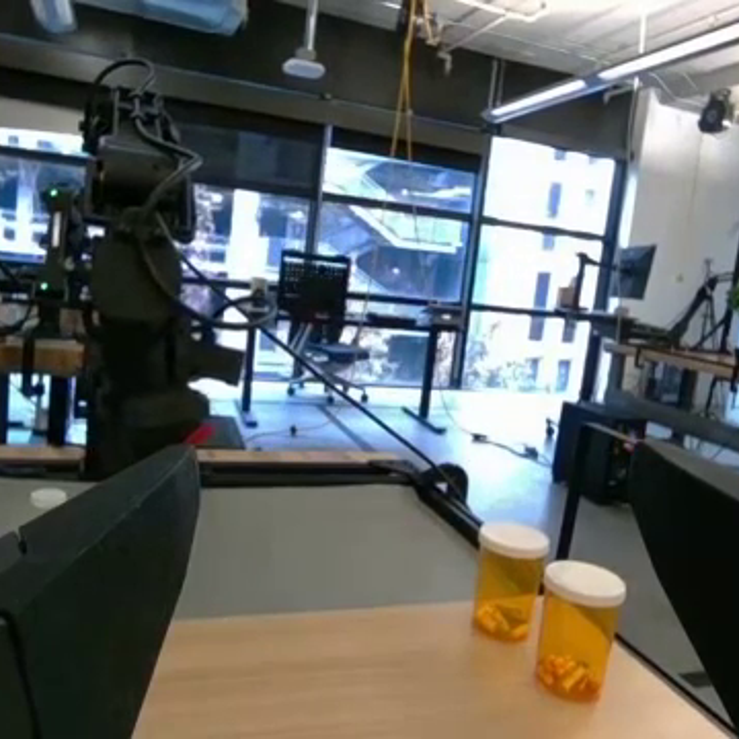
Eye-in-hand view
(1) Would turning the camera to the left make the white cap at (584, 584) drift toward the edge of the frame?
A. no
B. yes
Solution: B
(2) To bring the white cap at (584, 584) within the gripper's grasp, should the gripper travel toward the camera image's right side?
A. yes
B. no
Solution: A
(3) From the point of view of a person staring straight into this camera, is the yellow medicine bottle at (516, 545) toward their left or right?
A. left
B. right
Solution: A
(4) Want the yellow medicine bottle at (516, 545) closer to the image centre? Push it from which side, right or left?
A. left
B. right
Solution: B
